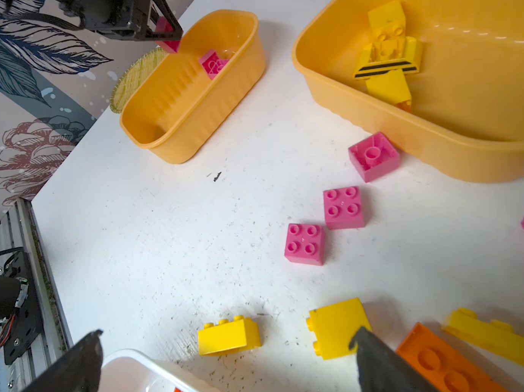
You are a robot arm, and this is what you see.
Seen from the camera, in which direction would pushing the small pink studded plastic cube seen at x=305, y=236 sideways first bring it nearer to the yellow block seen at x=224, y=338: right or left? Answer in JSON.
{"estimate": "left"}

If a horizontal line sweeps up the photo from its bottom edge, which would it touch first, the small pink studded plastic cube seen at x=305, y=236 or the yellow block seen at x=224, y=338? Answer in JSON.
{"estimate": "the yellow block"}

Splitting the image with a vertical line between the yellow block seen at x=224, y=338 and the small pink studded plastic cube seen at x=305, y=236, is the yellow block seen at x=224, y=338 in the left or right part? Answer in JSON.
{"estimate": "left"}

